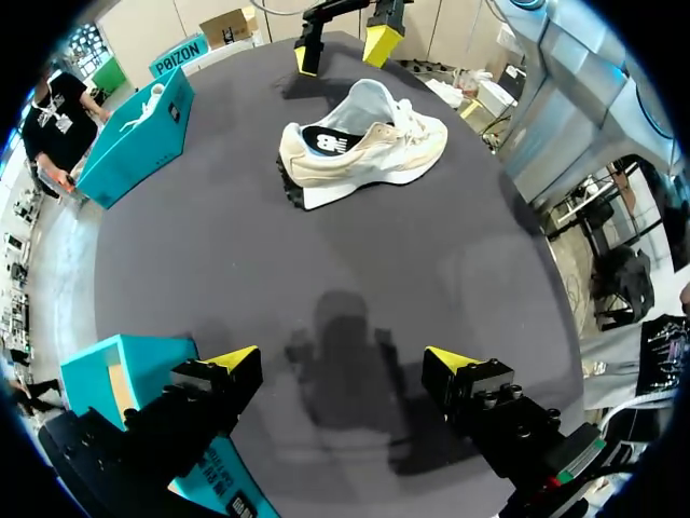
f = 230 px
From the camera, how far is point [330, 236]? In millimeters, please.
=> 316 millimeters
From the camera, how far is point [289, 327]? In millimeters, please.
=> 280 millimeters
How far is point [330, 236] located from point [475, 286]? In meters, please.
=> 0.225 meters
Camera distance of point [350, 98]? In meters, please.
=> 0.243 meters
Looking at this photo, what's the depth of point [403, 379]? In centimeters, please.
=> 26.0 centimeters
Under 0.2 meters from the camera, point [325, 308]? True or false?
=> false
